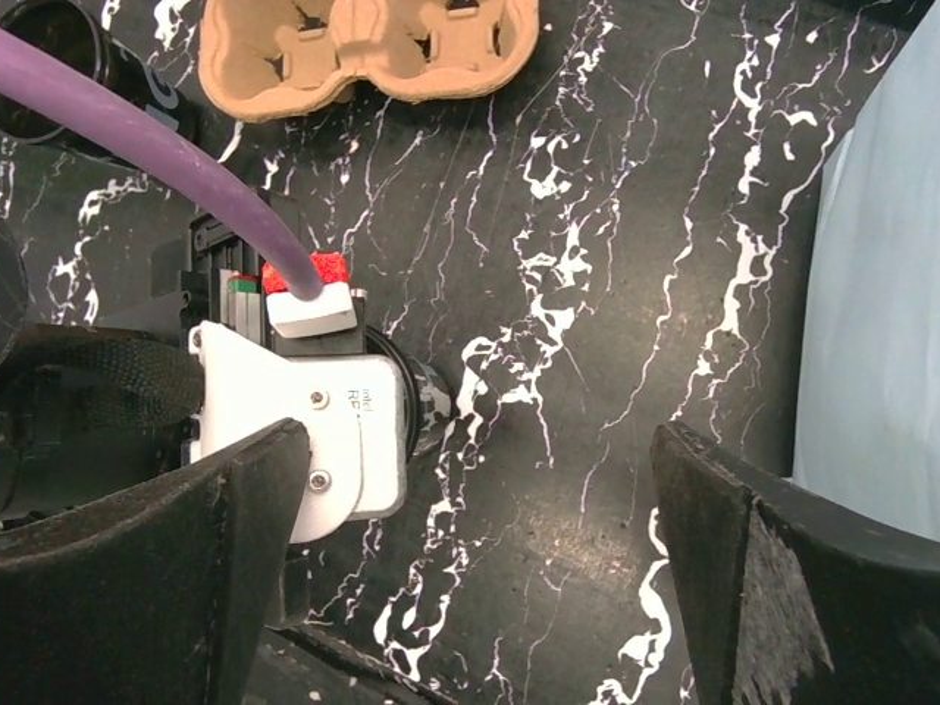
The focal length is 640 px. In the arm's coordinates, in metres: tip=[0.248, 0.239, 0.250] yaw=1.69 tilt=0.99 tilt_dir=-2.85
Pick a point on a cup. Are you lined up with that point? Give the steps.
Cup: at (90, 52)
Going straight down, the gripper lands at: (594, 424)
Gap right in the picture ≈ -0.284 m
Gap up in the picture ≈ 0.225 m
Picture right, in the arm's axes = (cos(yaw), sin(yaw)) = (cos(1.69), sin(1.69)) = (-0.119, 0.993)
Picture up, in the arm's axes = (-sin(yaw), cos(yaw)) = (-0.993, -0.119)
Move = gap right · picture right + gap up · picture up = -0.284 · (-0.119, 0.993) + 0.225 · (-0.993, -0.119) = (-0.190, -0.309) m
New position = tip + move = (0.248, 0.239) + (-0.190, -0.309) = (0.058, -0.070) m
Distance to move = √((-0.190)² + (-0.309)²) = 0.363 m
Lined up (within 0.02 m)? 0.363 ≥ 0.02, so no
